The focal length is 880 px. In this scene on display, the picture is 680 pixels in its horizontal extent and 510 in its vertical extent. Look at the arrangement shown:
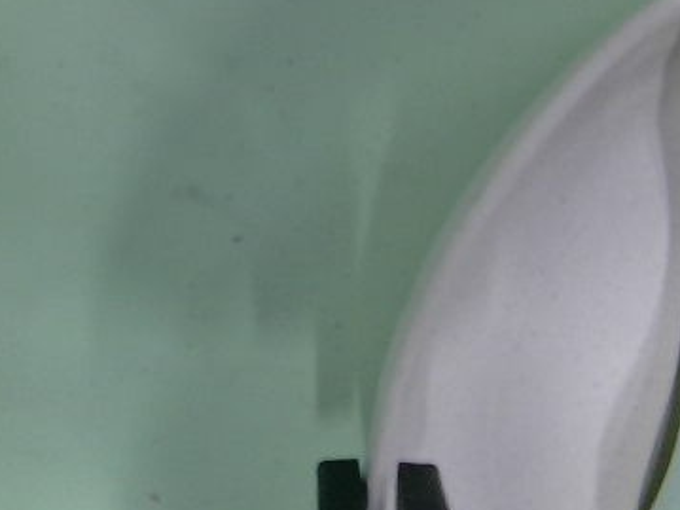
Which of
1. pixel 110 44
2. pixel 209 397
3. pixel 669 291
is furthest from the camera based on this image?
pixel 669 291

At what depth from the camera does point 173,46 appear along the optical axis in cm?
14.0

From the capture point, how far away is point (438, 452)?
7.03 inches

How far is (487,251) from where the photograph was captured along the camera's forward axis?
0.170 m

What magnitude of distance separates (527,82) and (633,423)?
80mm

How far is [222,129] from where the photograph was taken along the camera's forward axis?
147mm

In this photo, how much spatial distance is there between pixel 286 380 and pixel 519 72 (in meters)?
0.072

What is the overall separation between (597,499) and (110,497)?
4.21 inches

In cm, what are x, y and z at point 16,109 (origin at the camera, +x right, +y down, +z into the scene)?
(-5.0, -2.3, 13.4)

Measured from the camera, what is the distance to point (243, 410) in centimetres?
16.4

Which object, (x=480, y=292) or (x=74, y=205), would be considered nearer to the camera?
(x=74, y=205)

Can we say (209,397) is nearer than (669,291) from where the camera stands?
Yes

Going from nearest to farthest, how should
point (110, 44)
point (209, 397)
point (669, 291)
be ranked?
point (110, 44) → point (209, 397) → point (669, 291)

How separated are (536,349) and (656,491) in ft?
0.172

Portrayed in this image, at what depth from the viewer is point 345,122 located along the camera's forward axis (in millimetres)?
155

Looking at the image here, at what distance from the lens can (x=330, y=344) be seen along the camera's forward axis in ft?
0.548

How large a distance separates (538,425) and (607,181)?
5.3 centimetres

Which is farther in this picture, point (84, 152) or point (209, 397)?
point (209, 397)

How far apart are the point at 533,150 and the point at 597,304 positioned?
0.037 meters

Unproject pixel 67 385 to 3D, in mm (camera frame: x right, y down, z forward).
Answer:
(-47, 23, 150)

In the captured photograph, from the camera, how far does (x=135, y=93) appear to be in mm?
140

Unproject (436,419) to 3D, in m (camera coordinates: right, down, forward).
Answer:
(0.019, 0.033, 0.177)

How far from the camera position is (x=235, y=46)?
0.143 metres
